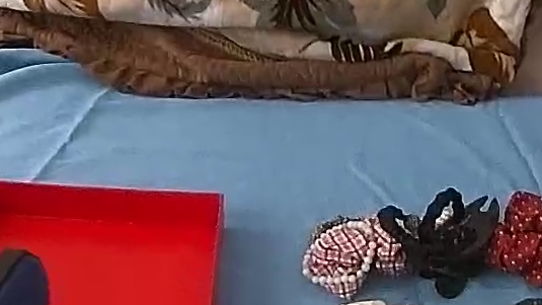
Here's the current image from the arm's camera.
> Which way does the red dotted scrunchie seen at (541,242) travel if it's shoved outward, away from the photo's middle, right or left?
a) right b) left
a
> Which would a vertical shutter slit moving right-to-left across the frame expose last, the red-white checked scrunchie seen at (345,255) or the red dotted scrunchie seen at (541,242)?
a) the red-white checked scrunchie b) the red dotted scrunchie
a
